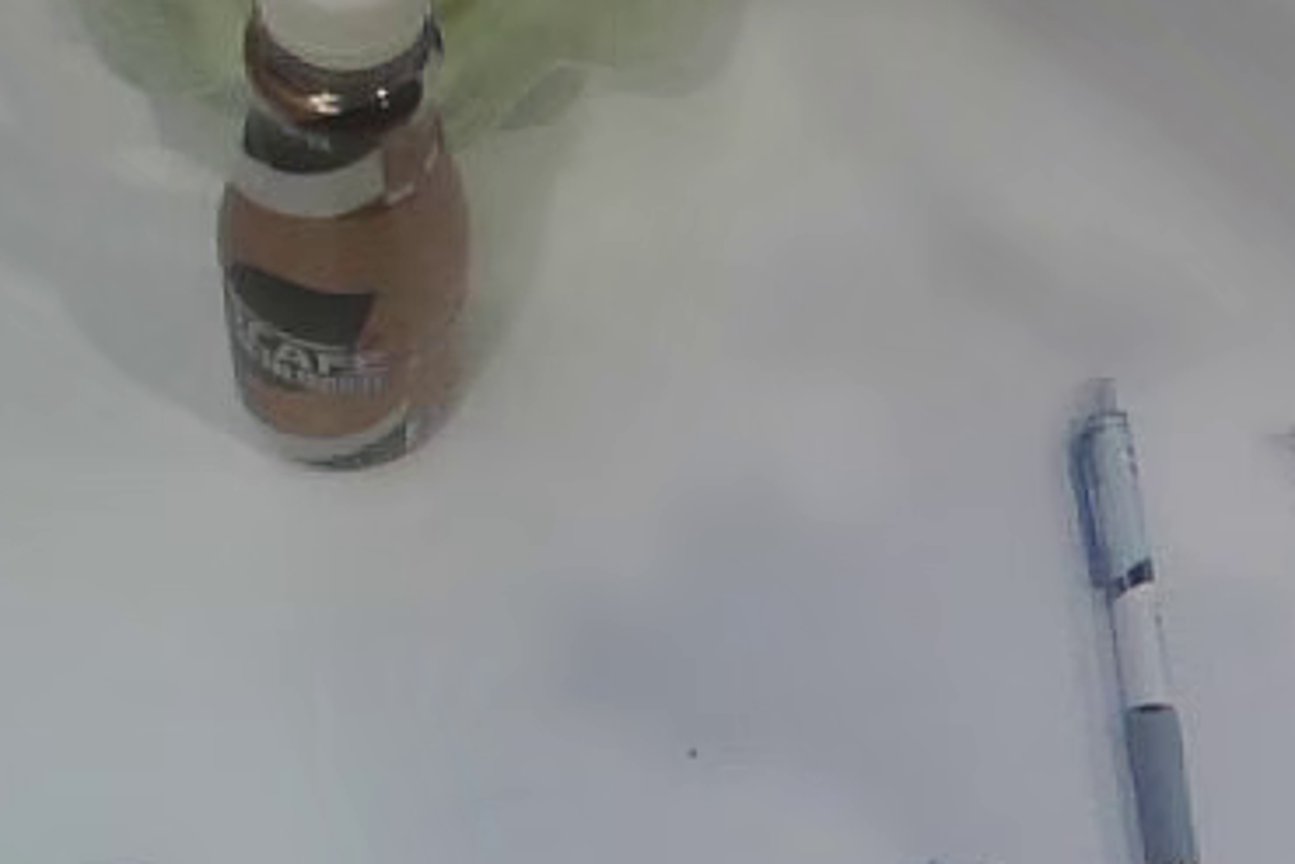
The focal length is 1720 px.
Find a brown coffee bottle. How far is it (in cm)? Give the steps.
Pixel: (341, 208)
Edge pixels: (236, 171), (453, 171)
Apparent span = 453 − 236 = 217 px
True span ≈ 4.4 cm
Distance = focal length × true span / apparent span = 1720 × 4.4 / 217 = 34.9 cm
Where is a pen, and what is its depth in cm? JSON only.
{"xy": [1118, 547], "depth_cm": 44.5}
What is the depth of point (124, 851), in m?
0.40
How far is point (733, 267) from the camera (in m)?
0.48
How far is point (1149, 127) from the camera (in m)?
0.51
